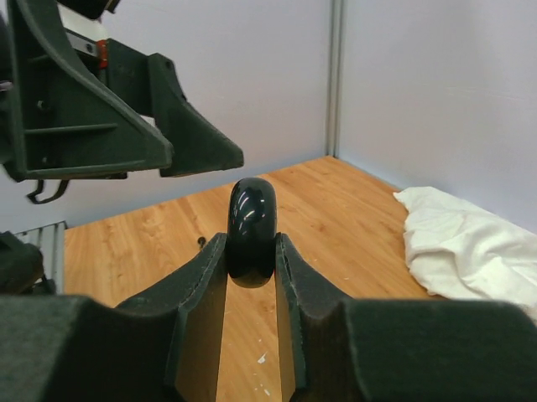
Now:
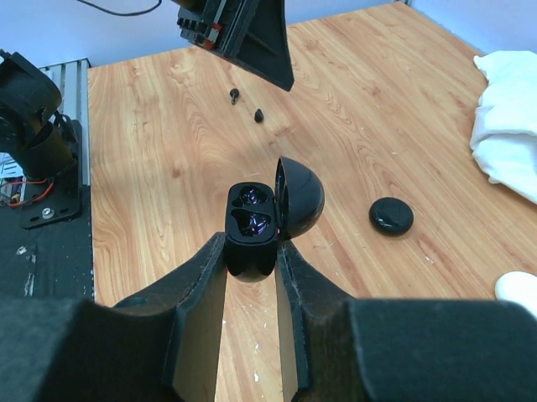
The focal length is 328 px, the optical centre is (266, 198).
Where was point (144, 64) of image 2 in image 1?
[118, 222]
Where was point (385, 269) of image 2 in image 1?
hidden
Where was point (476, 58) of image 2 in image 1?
[394, 193]
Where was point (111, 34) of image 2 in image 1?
[89, 199]
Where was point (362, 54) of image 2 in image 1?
[307, 198]
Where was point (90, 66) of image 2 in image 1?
[67, 228]
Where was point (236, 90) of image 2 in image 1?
[203, 238]
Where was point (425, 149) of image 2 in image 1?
[372, 272]
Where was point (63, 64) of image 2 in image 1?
[40, 228]
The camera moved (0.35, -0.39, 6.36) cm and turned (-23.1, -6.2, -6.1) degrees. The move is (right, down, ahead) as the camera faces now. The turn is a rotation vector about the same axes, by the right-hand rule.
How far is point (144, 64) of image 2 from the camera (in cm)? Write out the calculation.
In image 1: (118, 222)
Lens distortion: small
Corrected for the turn = (118, 222) rotated by (23.1, 6.2, 6.1) degrees = (157, 73)
Parallax in x = 157 - 144 = 13 px
Pixels from centre = 157 - 266 = -109 px
Depth = (focal length * move right - pixels from centre * move ahead) / parallax = (328 * 0.35 - (-109) * 6.36) / 13 = (114.8 - (-693.24)) / 13 = 808.04 / 13 = 62.2 cm
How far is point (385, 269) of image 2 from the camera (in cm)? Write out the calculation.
In image 1: hidden, so can't triangulate
Depth by eye ~ 34.9 cm
